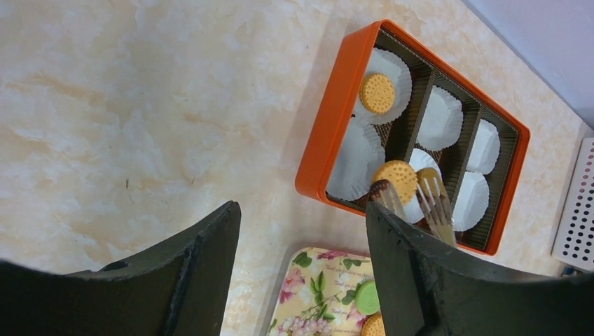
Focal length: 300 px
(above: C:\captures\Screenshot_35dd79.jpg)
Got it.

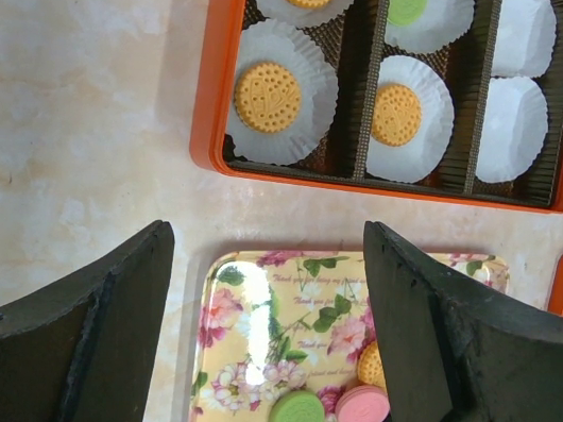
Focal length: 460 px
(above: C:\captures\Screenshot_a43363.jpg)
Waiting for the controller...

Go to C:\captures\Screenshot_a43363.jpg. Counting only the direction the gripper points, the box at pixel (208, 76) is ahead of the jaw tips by 15 cm.
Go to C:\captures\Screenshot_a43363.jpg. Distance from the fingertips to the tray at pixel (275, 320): 22 cm.
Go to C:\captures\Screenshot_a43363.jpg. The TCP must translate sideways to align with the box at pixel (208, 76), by 4 cm left.
